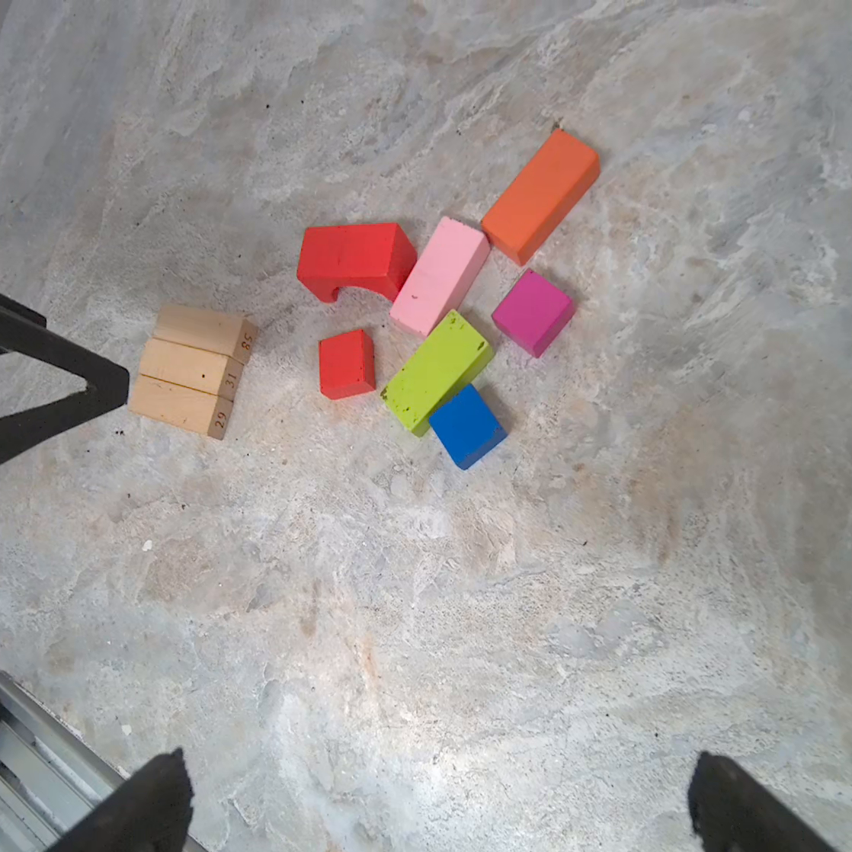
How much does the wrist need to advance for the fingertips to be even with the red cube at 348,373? Approximately 23.4 cm.
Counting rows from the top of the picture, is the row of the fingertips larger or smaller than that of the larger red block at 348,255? The row number is larger for the fingertips.
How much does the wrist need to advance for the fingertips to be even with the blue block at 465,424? Approximately 19.2 cm.
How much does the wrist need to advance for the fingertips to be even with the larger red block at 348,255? Approximately 25.7 cm.
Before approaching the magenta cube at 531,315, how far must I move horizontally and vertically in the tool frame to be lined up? It's 5.2 cm right and 4.5 cm up.
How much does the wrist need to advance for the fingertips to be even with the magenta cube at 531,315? Approximately 21.1 cm.
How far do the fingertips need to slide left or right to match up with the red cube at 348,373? Approximately 4.7 cm left.
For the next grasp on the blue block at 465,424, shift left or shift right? right
